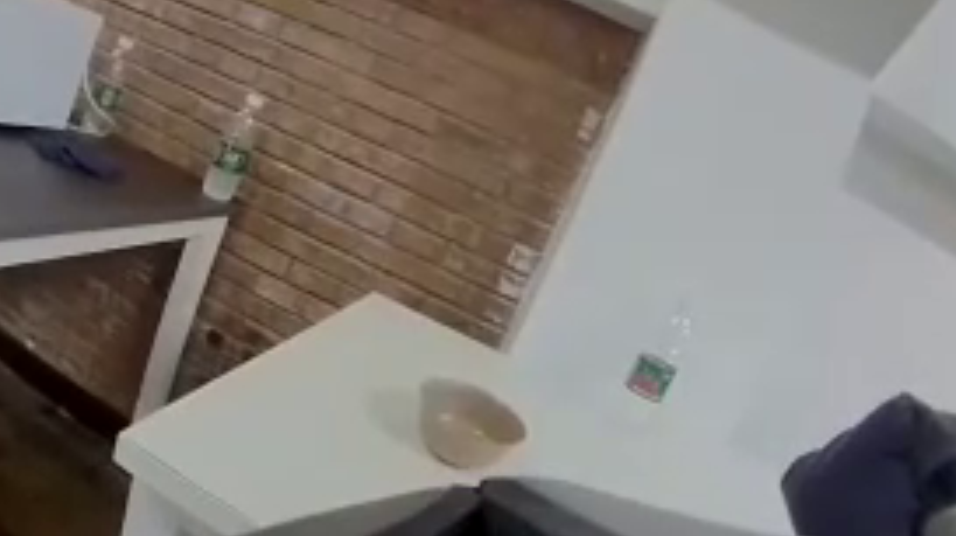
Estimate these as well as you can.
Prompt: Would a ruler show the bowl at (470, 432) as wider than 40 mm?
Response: yes

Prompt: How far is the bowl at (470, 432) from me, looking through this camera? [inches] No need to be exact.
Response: approximately 18 in

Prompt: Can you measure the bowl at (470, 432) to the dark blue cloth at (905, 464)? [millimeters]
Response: approximately 380 mm

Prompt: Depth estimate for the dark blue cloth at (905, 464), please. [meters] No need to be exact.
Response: approximately 0.12 m

